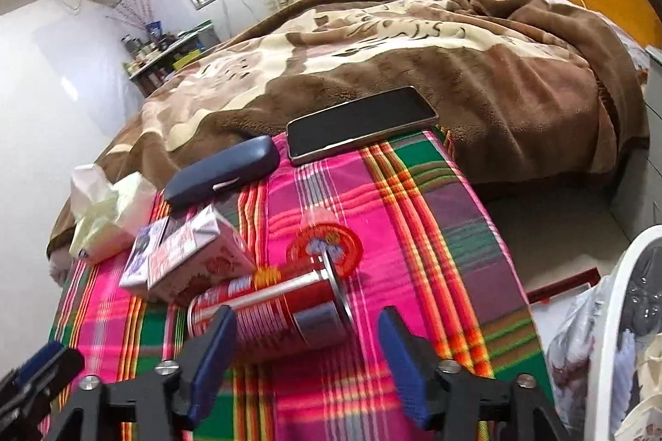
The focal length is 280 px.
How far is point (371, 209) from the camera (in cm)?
20.7
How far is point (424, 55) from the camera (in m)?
0.39
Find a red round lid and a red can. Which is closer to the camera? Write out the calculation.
Red round lid: at (335, 238), depth ≈ 16.6 cm
Red can: at (289, 309), depth ≈ 13.2 cm
Comparison: 13.2 < 16.6
Closer to the camera: red can
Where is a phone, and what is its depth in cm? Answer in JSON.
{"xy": [365, 121], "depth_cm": 26.2}
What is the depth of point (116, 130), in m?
1.54
